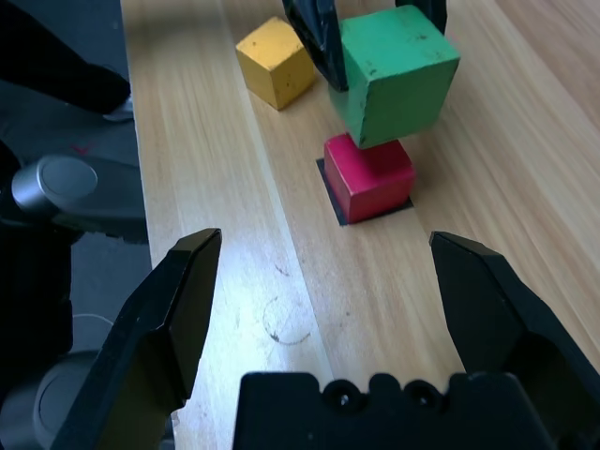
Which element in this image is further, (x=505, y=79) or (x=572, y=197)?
(x=505, y=79)

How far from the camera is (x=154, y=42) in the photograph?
320 millimetres

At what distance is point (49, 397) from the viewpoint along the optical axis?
1.143 feet

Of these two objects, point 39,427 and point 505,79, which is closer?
point 505,79

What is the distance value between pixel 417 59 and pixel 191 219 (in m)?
0.165

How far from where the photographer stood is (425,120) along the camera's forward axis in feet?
0.564

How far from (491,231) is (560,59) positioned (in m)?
0.157

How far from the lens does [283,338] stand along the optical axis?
20.8 centimetres

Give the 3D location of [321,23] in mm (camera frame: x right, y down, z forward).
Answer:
(11, -83, 152)

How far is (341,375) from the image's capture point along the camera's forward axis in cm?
19.7

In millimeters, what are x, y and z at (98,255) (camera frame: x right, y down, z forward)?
(-554, 86, 1039)

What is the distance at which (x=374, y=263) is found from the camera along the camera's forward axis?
22.2 cm

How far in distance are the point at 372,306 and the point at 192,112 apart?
7.71 inches

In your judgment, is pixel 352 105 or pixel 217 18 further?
pixel 217 18

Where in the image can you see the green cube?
(397, 69)

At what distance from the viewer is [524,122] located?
253 millimetres

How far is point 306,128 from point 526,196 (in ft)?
0.499

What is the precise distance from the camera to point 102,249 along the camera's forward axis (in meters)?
1.045
